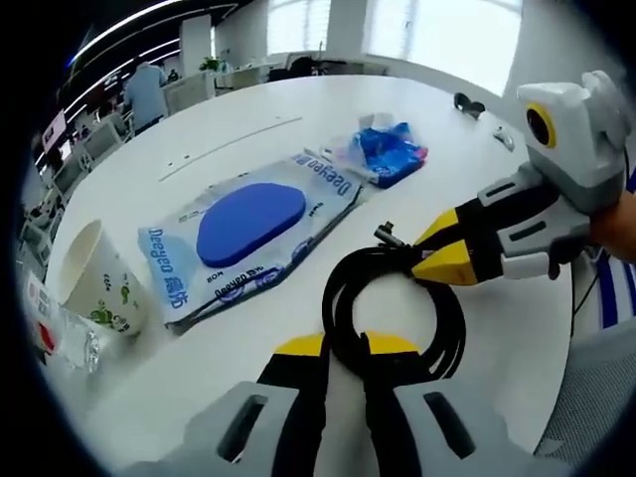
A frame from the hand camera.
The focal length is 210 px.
nearer the camera? the point at (259, 265) or the point at (205, 154) The point at (259, 265)
nearer the camera? the point at (485, 349) or the point at (363, 92) The point at (485, 349)
nearer the camera? the point at (306, 313) or the point at (369, 161) The point at (306, 313)
Find the distance between the point at (306, 144) and the camera. [centimetres] 28.7 cm
